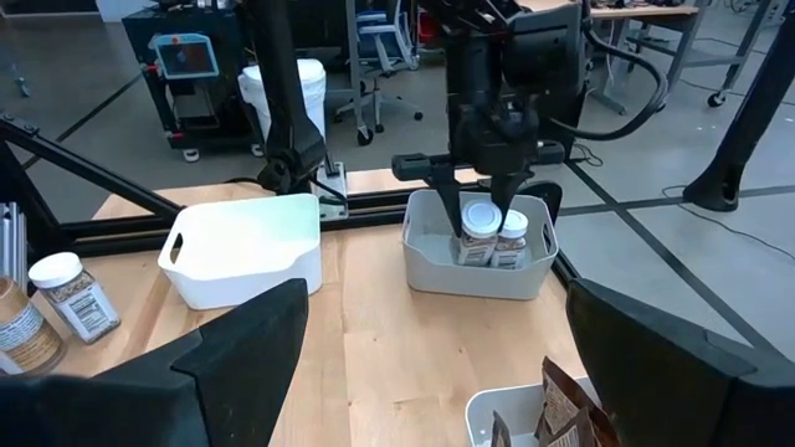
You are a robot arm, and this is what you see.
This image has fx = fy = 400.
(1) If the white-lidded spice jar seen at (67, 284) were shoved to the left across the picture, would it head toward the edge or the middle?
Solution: The edge.
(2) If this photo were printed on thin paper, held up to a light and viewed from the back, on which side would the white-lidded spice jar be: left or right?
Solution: Right.
